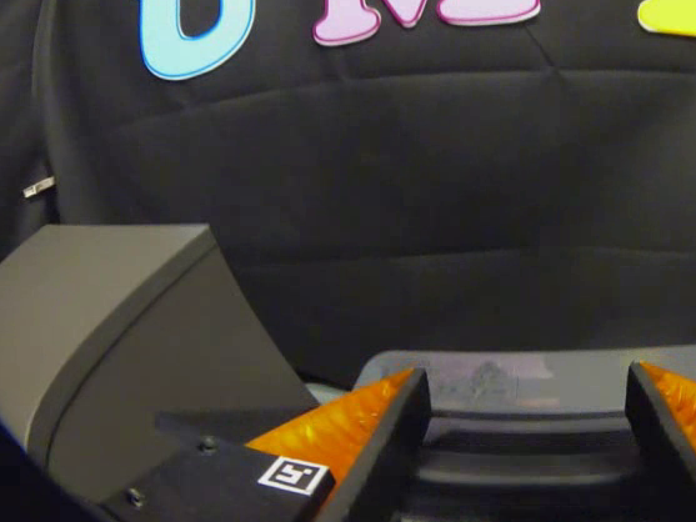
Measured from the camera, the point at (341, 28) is 21.2 in away.
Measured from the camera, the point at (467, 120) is 21.7 in away.
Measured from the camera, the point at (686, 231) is 20.4 in away.
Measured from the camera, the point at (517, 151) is 21.7 in away.
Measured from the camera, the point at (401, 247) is 28.0 in away.
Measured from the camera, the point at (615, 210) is 21.5 in away.
